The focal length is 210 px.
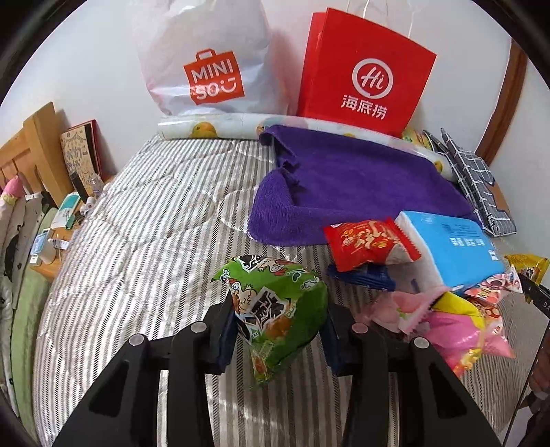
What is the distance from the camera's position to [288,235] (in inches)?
7.31

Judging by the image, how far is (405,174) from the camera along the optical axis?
13.37 inches

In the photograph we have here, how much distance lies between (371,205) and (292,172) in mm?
113

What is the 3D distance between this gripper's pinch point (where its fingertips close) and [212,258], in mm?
73

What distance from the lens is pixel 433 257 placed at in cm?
13.2

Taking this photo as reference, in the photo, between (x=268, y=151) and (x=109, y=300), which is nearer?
(x=109, y=300)

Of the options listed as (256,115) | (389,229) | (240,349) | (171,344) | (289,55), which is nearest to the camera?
(171,344)

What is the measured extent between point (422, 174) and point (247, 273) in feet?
1.367

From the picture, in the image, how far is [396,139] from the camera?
34.6cm

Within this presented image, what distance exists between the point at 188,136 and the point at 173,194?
0.149 meters

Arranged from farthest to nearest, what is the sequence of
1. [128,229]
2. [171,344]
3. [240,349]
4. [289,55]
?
1. [289,55]
2. [128,229]
3. [240,349]
4. [171,344]

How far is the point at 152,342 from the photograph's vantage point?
67 mm

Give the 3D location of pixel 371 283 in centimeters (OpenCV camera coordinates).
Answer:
(6.7, 3.6, 14.1)

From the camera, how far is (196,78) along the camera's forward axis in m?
0.259

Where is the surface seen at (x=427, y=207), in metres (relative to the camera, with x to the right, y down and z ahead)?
(0.238, -0.042, 0.278)

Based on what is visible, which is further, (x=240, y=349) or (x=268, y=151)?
(x=268, y=151)

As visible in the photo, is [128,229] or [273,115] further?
[273,115]

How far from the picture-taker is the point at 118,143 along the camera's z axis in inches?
17.40

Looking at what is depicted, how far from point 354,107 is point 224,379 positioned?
1.465 ft

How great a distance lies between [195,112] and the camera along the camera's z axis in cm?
29.9

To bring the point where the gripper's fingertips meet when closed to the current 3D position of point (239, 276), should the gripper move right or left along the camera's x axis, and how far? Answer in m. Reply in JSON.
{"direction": "left", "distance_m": 0.018}

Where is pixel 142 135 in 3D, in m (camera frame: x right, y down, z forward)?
(-0.375, -0.267, 0.443)

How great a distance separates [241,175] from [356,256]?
0.592 feet

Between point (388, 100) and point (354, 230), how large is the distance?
1.109ft

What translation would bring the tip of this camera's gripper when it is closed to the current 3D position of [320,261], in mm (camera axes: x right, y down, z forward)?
(38, -10, 58)

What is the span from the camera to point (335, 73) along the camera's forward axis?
0.946 feet

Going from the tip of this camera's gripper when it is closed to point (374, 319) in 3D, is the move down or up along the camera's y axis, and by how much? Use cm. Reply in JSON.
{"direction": "down", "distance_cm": 3.0}
